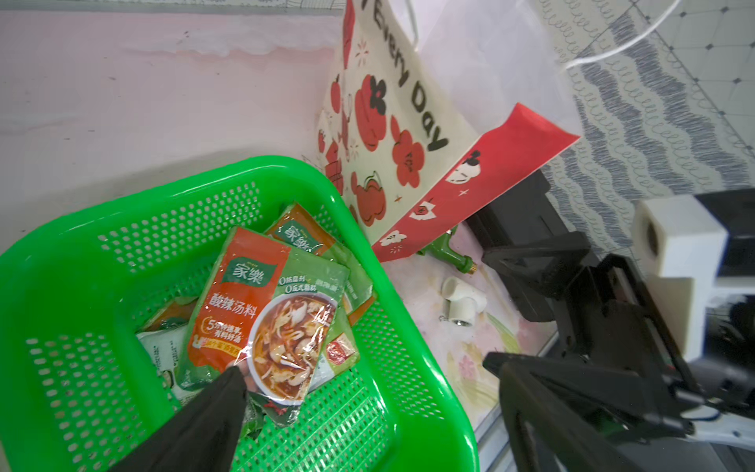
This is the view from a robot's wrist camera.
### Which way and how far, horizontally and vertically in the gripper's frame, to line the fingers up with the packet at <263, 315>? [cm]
left 10.6, down 9.8

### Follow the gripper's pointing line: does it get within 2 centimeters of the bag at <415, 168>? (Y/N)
N.

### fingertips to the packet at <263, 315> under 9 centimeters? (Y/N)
N.

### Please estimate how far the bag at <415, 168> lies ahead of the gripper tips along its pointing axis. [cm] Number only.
12.8

